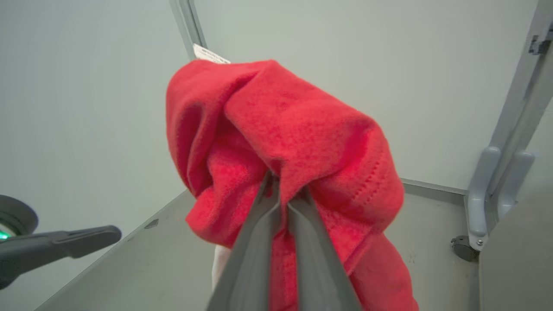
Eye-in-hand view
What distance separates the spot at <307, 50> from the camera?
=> ~66.0 centimetres
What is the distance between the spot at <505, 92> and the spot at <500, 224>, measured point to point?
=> ~30.7 centimetres
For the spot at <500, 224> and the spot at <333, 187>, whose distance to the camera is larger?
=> the spot at <500, 224>
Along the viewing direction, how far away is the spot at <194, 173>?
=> ~12.1 centimetres
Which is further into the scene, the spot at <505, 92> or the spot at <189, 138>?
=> the spot at <505, 92>
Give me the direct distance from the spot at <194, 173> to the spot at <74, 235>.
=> ~8.4 centimetres
